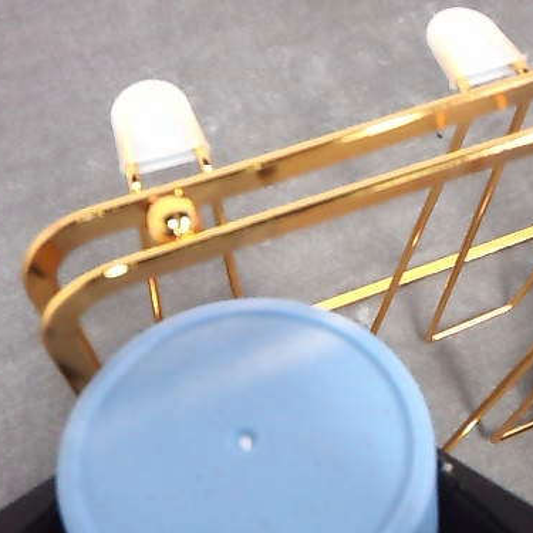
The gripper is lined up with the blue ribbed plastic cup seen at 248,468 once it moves 0.002 metres left and 0.024 metres up.
